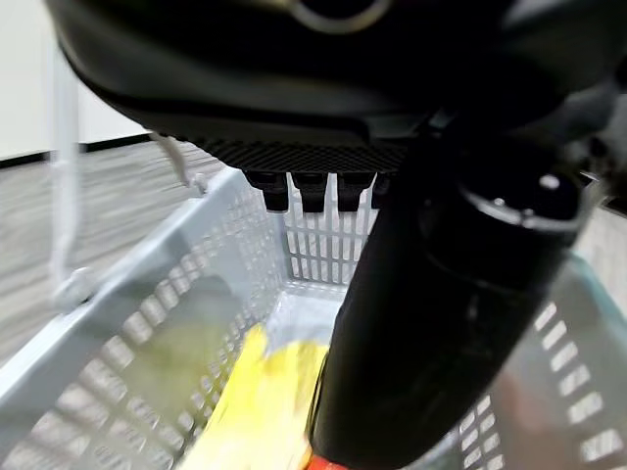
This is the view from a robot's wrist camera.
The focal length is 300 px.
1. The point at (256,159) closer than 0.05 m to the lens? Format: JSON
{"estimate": false}
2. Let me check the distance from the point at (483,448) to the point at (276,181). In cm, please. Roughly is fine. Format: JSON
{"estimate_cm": 25}
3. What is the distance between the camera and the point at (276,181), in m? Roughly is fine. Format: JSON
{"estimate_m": 0.13}
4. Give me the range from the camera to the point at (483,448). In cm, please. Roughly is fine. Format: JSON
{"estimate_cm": 22}
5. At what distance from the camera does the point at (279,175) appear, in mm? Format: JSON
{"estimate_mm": 120}
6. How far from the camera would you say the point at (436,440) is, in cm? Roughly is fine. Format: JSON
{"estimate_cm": 8}
